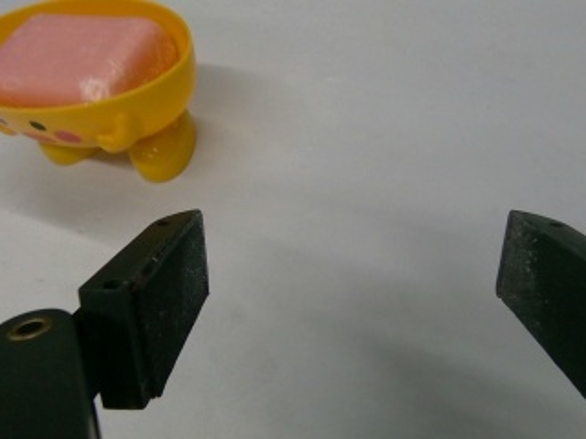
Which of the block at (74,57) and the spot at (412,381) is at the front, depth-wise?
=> spot at (412,381)
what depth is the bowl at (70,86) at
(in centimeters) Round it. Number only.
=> 16
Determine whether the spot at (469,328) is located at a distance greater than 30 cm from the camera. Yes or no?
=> No.
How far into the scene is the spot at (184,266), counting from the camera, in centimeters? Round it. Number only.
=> 9
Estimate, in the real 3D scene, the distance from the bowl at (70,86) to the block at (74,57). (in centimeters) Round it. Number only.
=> 2
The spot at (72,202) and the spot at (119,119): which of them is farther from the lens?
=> spot at (72,202)
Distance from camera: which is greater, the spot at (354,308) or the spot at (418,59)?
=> spot at (418,59)
